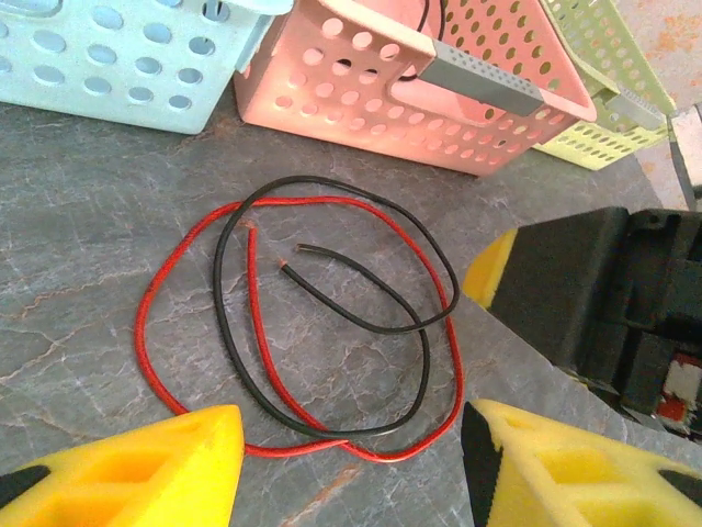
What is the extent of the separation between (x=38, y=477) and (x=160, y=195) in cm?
13.3

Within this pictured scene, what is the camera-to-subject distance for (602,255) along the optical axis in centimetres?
14.4

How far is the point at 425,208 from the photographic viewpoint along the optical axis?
27.0 cm

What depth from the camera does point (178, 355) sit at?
0.513 ft

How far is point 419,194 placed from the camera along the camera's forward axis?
0.27 meters

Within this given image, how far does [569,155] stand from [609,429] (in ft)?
0.82

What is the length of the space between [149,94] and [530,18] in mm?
266

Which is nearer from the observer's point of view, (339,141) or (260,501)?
(260,501)

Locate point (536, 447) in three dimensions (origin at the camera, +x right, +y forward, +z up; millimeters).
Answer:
(31, 69, -30)

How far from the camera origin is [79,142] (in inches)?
6.65

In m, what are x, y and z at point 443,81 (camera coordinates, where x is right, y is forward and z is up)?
(0.044, 0.194, 0.082)

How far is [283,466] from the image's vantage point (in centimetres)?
16.0

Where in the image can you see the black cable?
[217,276]

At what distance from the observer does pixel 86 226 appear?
15.7 centimetres

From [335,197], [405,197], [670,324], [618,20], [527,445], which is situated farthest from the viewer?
[618,20]

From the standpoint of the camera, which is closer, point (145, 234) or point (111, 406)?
point (111, 406)

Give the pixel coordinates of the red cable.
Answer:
[138, 331]

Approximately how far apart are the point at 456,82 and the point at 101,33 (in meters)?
0.14

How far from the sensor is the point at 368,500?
0.17m
